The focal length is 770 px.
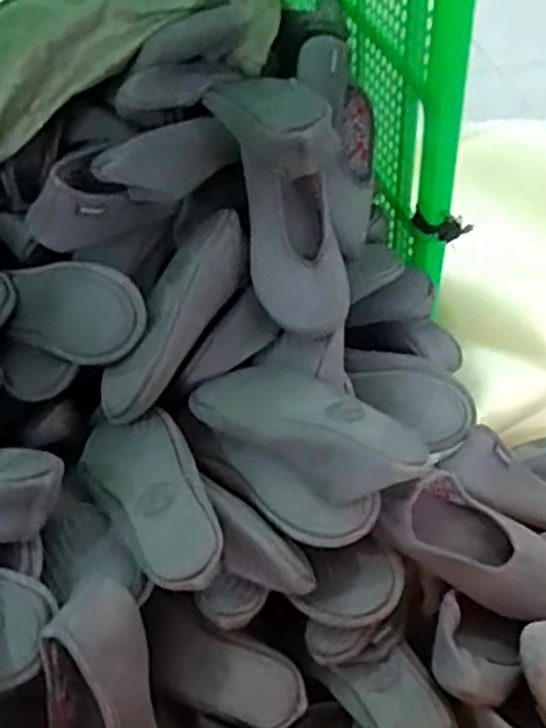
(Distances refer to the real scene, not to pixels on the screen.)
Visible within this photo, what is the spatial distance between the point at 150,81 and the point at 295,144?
0.195 m

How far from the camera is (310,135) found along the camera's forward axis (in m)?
0.709

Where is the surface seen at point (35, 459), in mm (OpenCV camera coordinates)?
(-196, 80, 656)

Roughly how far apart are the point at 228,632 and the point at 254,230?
1.263 ft

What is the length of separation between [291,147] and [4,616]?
0.472 metres

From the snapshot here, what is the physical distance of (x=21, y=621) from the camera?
0.636 metres

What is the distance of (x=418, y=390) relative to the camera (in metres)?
0.801

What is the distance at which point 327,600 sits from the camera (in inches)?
27.64

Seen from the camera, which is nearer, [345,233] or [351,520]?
[351,520]

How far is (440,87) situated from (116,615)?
0.570 metres

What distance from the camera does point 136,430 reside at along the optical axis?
29.87 inches

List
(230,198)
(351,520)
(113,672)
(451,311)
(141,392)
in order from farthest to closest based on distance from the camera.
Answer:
(451,311) → (230,198) → (141,392) → (351,520) → (113,672)

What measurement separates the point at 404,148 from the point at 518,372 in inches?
12.84

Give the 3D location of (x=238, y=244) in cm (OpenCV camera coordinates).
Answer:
(-3.4, -12.2, 80.5)

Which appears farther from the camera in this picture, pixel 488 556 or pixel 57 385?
pixel 57 385

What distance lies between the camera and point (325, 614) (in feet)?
2.292

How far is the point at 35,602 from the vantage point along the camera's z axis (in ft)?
2.090

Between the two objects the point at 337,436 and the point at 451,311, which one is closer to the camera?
the point at 337,436

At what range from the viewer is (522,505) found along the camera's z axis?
76.6 centimetres

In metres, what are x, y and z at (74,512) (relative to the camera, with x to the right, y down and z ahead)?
(-0.179, 0.136, 0.716)

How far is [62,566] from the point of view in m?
0.705

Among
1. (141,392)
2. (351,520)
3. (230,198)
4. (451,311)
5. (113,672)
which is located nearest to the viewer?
(113,672)

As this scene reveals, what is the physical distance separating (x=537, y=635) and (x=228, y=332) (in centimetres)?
41.2
